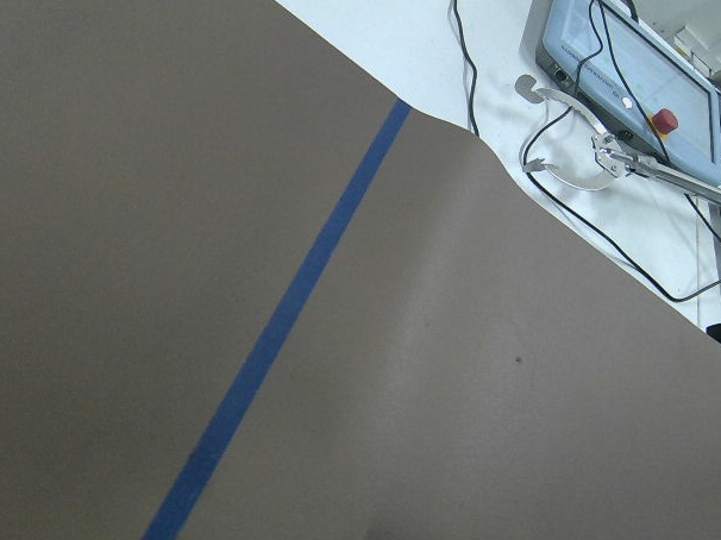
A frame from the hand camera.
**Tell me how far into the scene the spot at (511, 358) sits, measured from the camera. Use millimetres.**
About 291 millimetres.

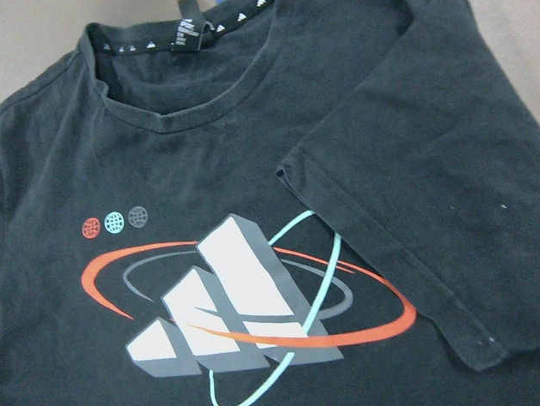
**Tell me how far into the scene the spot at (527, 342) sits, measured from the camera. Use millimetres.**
About 222 millimetres.

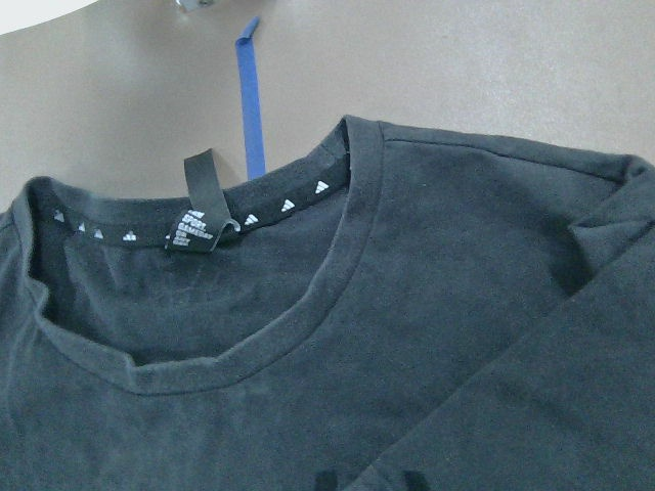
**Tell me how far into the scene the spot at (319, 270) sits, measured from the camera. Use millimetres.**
About 216 millimetres.

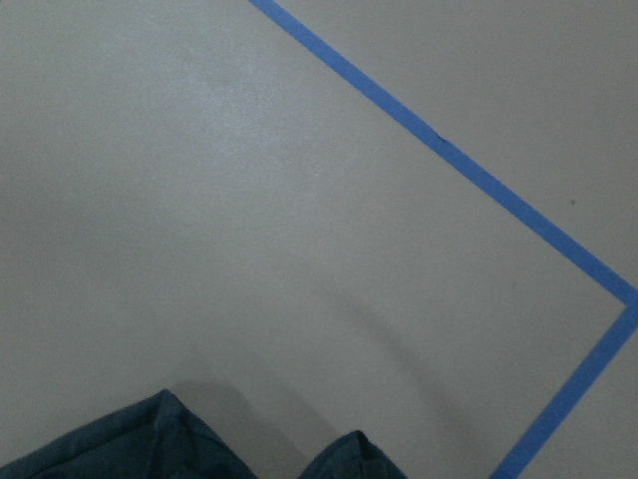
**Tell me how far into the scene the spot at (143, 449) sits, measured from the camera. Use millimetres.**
About 224 millimetres.

